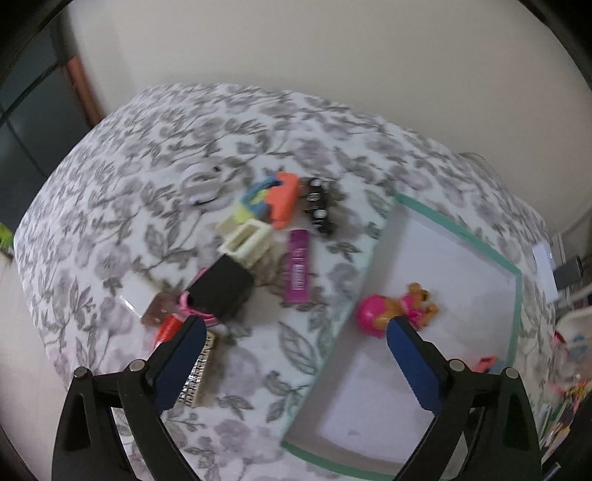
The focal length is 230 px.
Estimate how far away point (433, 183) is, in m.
0.298
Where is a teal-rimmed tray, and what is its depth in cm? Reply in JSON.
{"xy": [459, 229], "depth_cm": 23.4}
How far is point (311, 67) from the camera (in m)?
0.368
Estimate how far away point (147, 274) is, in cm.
23.1
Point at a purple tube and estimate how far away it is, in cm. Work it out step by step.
Pixel: (298, 265)
Edges: (284, 267), (309, 268)
Span in the image = √((309 - 284)² + (268 - 267)²) = 25 px
Physical span ≈ 2.5 cm
Depth = focal length × physical span / span in the image = 230 × 2.5 / 25 = 23.0 cm
